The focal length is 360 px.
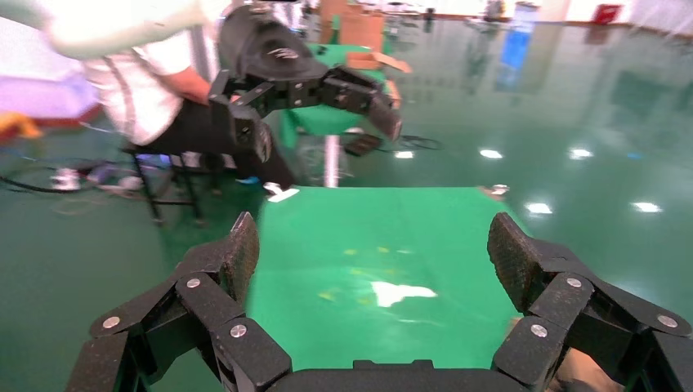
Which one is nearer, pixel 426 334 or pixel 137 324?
pixel 137 324

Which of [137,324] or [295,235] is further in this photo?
[295,235]

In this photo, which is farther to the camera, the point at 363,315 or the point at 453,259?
the point at 453,259

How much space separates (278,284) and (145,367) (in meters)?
0.559

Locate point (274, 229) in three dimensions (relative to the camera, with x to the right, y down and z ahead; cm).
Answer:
(-15.8, 6.2, 75.7)

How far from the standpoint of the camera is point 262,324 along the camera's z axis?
22.31 inches

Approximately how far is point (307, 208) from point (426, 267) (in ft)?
0.992

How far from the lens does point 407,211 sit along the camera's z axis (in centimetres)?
83.1

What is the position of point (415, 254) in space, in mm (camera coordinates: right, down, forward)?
(133, 109, 712)

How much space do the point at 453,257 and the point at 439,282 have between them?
0.260 feet

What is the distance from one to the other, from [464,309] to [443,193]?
353mm

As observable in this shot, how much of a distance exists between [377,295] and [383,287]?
22 millimetres

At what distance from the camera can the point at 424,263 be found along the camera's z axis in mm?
693

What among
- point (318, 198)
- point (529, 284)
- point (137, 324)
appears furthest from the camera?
point (318, 198)

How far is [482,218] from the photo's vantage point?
2.685 feet

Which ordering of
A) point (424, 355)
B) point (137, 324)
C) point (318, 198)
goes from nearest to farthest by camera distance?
point (137, 324) < point (424, 355) < point (318, 198)

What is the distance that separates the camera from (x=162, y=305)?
0.311ft

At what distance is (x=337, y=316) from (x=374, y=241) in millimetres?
201

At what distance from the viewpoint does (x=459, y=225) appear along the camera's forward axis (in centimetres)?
79.3

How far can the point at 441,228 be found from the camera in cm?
78.3

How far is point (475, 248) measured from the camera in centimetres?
73.4

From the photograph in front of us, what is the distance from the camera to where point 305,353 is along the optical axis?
0.530 m

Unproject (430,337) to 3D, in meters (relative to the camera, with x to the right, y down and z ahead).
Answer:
(0.128, 0.217, 0.559)
